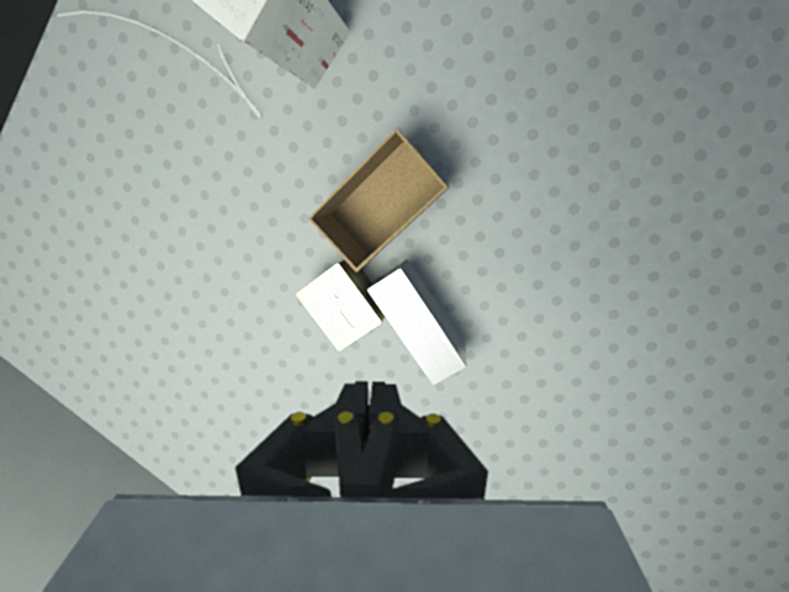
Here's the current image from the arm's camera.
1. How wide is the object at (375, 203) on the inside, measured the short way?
5.7cm
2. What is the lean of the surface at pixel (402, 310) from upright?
90°
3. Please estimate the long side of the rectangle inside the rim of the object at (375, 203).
9.9cm
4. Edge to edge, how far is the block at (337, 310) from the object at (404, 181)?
1.1cm
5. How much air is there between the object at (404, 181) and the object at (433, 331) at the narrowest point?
1.9cm
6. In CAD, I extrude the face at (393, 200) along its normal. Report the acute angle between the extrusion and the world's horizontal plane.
90°
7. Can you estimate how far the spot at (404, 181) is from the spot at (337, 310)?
13.4cm
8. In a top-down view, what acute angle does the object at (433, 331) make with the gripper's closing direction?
55°
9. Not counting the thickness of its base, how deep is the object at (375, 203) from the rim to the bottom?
6.0cm
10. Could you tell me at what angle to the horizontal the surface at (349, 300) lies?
0°
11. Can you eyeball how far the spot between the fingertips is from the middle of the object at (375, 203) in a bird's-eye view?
7.6cm
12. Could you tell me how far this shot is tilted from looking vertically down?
17°
